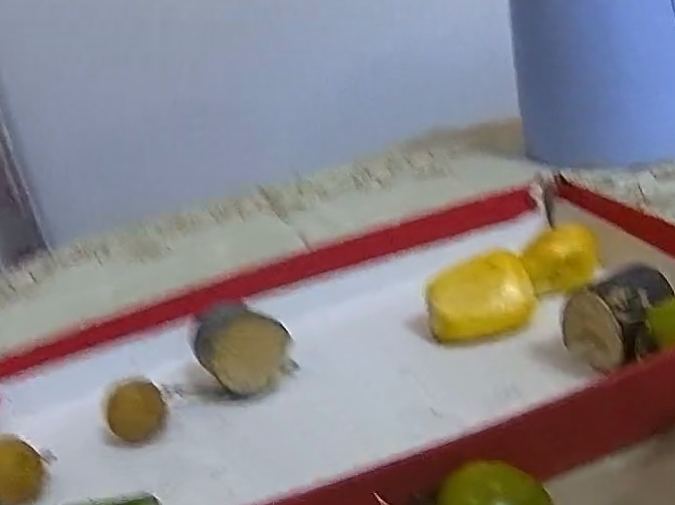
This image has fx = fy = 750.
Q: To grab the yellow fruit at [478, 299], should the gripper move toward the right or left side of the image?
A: Right.
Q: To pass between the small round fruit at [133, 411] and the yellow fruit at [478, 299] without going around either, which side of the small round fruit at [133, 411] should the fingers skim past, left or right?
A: Right.
